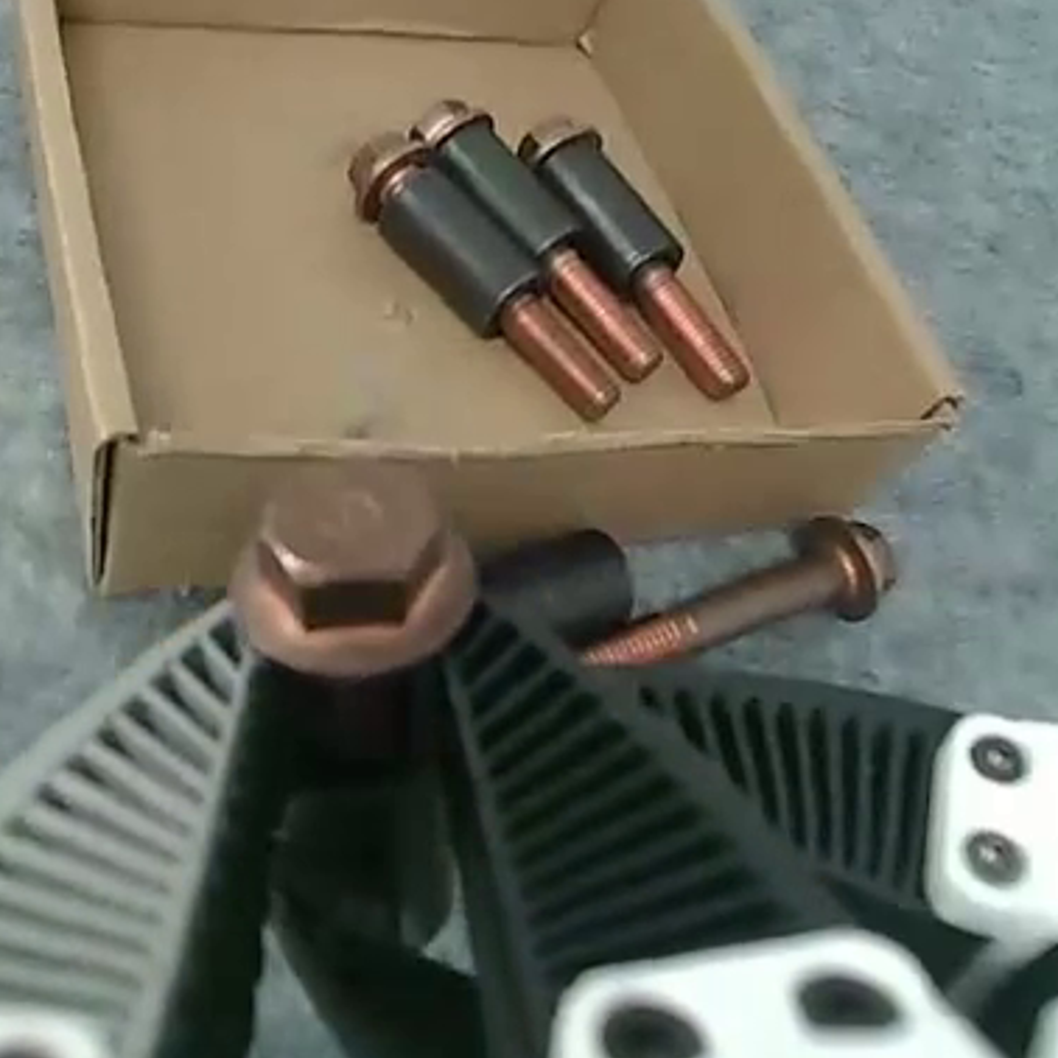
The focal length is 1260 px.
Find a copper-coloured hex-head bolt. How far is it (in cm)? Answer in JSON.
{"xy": [631, 244], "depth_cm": 27.0}
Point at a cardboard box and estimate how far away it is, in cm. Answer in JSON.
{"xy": [228, 26], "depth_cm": 30.5}
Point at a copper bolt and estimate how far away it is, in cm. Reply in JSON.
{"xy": [843, 572], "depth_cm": 23.9}
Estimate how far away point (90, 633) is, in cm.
20.1
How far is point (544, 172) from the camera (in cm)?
28.0
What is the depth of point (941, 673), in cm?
24.4
